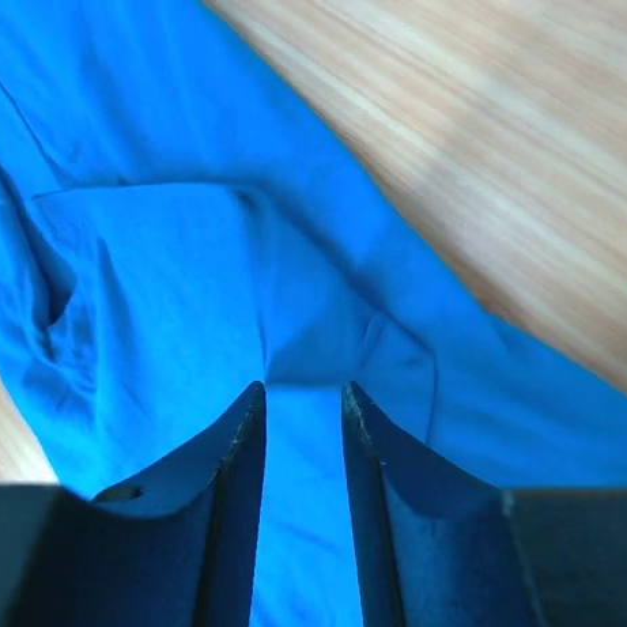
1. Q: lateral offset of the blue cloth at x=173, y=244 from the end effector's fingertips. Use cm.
left: 4.9 cm
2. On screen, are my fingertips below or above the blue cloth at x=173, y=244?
below
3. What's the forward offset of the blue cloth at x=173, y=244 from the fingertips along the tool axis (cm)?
6.7 cm
